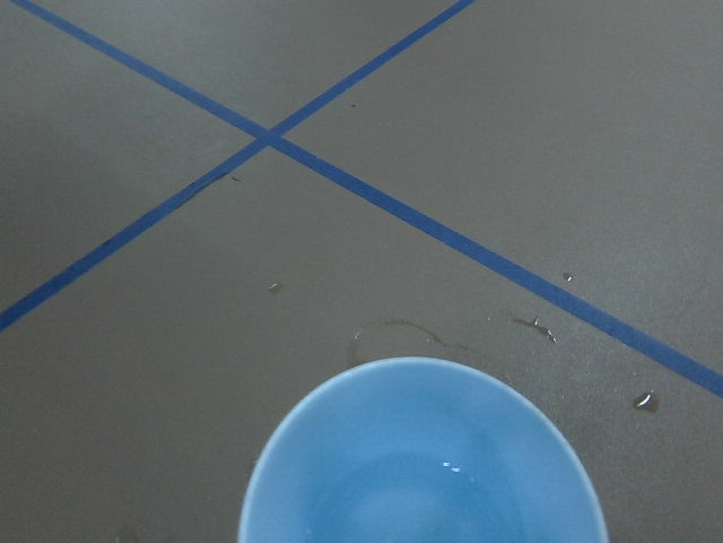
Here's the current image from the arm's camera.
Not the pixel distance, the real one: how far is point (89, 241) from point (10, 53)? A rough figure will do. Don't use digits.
two hundred twenty-seven millimetres
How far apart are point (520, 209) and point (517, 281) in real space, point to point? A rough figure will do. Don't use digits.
forty-eight millimetres
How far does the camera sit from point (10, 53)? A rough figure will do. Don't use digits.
three hundred ninety-two millimetres
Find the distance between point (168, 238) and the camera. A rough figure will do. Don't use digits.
two hundred seventy-two millimetres
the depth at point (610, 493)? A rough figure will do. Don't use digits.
one hundred eighty-nine millimetres
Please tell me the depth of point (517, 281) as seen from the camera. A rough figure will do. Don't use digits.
two hundred forty-eight millimetres
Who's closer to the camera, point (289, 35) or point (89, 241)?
point (89, 241)
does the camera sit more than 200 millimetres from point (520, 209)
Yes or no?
yes
